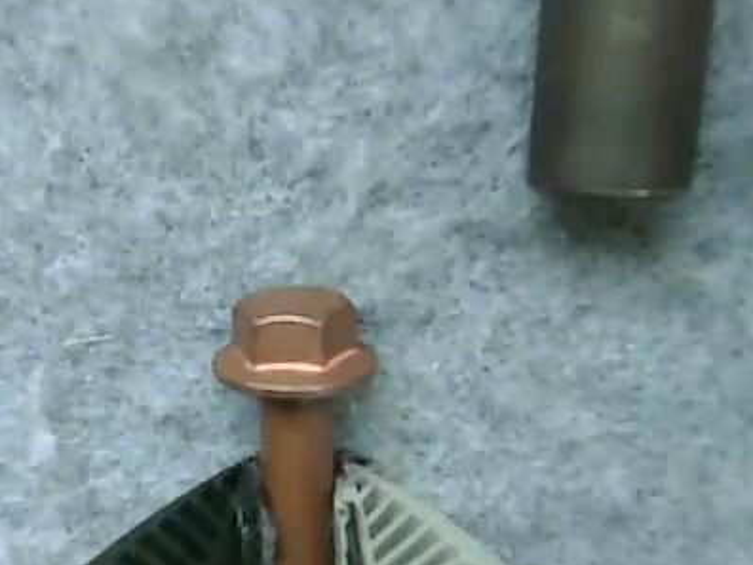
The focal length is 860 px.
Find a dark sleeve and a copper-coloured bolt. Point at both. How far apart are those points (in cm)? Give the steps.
Dark sleeve: pixel (626, 46), depth ≈ 8.4 cm
Copper-coloured bolt: pixel (295, 360), depth ≈ 10.0 cm
Gap across the image ≈ 4.4 cm
Depth gap = 10.0 − 8.4 = 1.6 cm
Straight-line distance = √(gap across the image² + depth gap²) = √(4.4² + 1.6²) = 4.7 cm
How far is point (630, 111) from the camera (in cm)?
8.5
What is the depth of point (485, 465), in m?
0.112
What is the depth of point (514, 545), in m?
0.115
